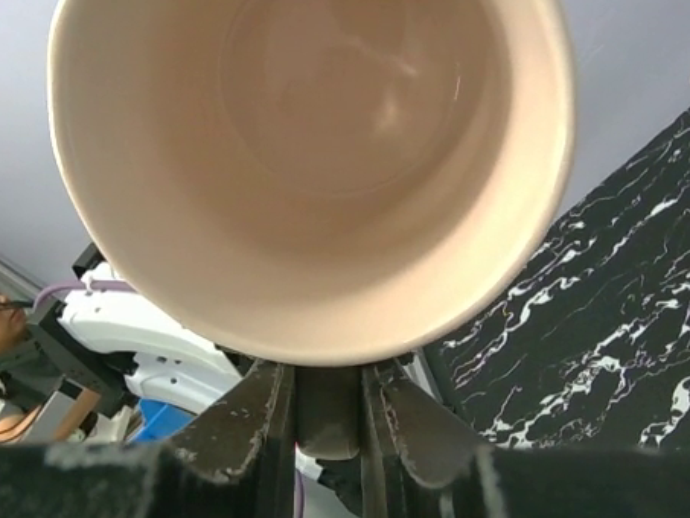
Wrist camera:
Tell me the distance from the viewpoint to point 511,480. 3.3 cm
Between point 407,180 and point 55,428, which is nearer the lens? point 407,180
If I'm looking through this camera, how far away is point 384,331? 11.2 cm
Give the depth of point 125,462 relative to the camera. 3.5 cm
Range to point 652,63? 72.4 cm
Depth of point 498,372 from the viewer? 65.5 cm
